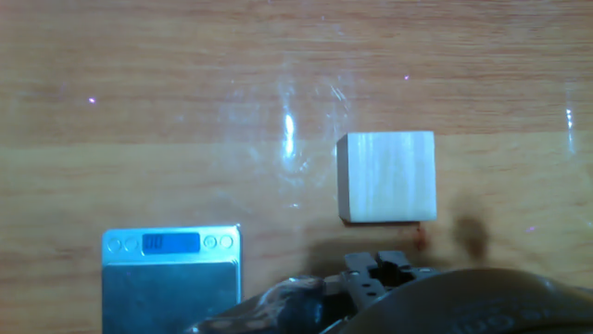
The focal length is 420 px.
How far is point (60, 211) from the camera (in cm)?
33.5
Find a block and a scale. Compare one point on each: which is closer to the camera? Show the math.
Block: pixel (385, 159), depth ≈ 28.3 cm
Scale: pixel (171, 267), depth ≈ 32.1 cm
Depths: 28.3 < 32.1
Answer: block
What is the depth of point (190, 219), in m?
0.337
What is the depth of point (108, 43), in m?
0.341
